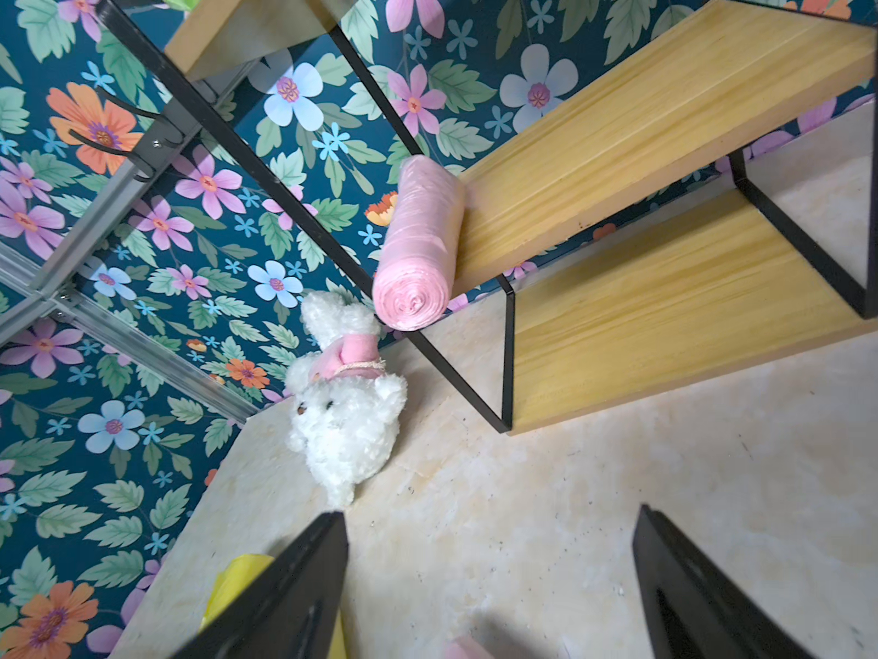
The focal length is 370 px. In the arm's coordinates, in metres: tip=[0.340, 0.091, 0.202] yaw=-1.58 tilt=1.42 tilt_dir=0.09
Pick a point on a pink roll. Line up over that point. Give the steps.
Pink roll: at (416, 266)
Where the gripper would land: below the image
Offset right in the image ≈ -0.038 m
Offset up in the image ≈ 0.142 m
Image right, in the arm's axes = (cos(yaw), sin(yaw)) = (cos(-1.58), sin(-1.58)) = (-0.009, -1.000)
Image up, in the arm's axes = (-sin(yaw), cos(yaw)) = (1.000, -0.009)
Move = offset right · image right + offset up · image up = -0.038 · (-0.009, -1.000) + 0.142 · (1.000, -0.009) = (0.142, 0.037) m
New position = tip + move = (0.340, 0.091) + (0.142, 0.037) = (0.482, 0.128) m
Distance to move = √(0.142² + 0.037²) = 0.147 m
Already lined up (within 0.02 m)? 0.147 ≥ 0.02, so no
